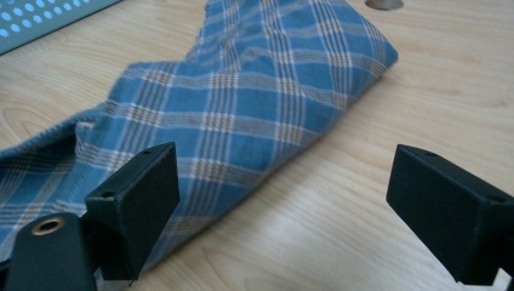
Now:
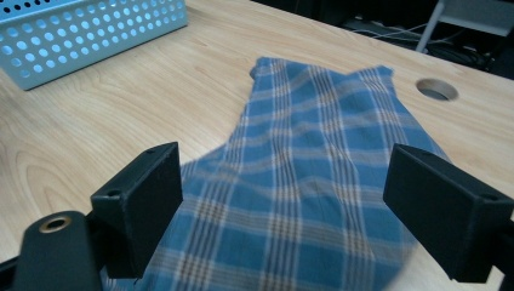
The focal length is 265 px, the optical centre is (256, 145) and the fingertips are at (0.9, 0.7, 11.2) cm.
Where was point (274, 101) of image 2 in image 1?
[225, 20]
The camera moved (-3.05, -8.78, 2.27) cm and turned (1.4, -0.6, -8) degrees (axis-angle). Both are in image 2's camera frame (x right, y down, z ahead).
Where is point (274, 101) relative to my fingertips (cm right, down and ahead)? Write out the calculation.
Same point in image 1: (225, 20)
Lens distortion: small
Corrected for the turn = (225, 20) rotated by (-1.4, 0.6, 8) degrees = (245, 25)
Parallax in y = 25 - 101 = -76 px
Pixels from centre = 25 - 145 = -120 px
Depth = (focal length * move down - pixels from centre * move ahead) / parallax = (265 * (-8.78) - (-120) * 2.27) / (-76) = (-2326.7 - (-272.4)) / (-76) = -2054.3 / (-76) = 27.0 cm
Right of the camera = (x - centre x) * depth / focal length = (274 - 256) * 27.0 / 265 = 1.8 cm
Down from the camera = (y - centre y) * depth / focal length = (101 - 145) * 27.0 / 265 = -4.5 cm
Offset = (right, down, depth) - fingertips = (1.8, -4.5, 27.0) - (0.9, 0.7, 11.2) = (0.9, -5.2, 15.8) cm
If I closed now, would that point be between the fingertips? no
